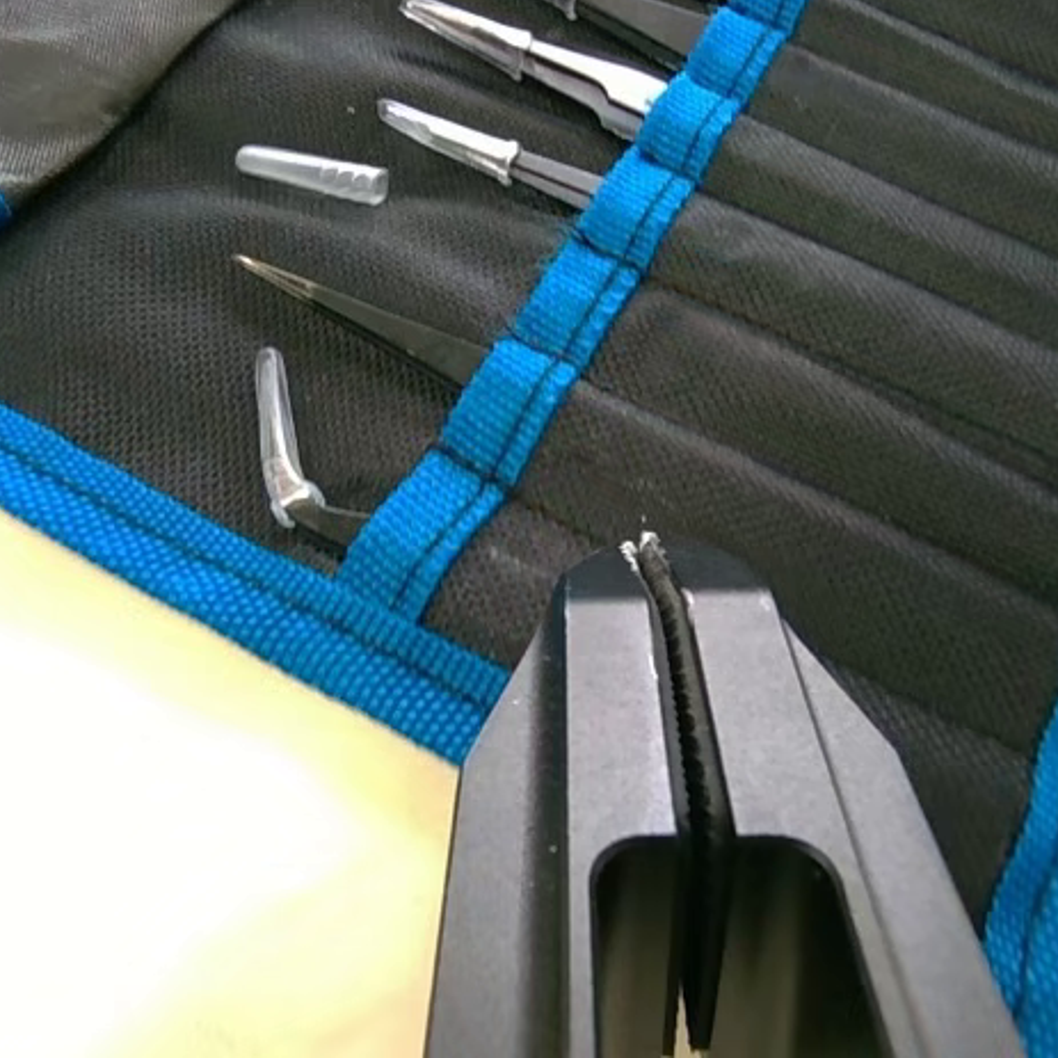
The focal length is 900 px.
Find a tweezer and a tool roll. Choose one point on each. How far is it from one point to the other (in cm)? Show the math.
Tweezer: pixel (499, 156), depth ≈ 14.0 cm
Tool roll: pixel (880, 332), depth ≈ 13.0 cm
Gap in the image plane ≈ 6.3 cm
Depth gap = 14.0 - 13.0 = 1.0 cm
Straight-line distance = sqrt(gap in the image plane^2 + depth gap^2) = sqrt(6.3^2 + 1.0^2) = 6.4 cm
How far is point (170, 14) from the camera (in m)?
0.144
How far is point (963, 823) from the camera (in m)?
0.101
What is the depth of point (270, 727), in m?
0.107
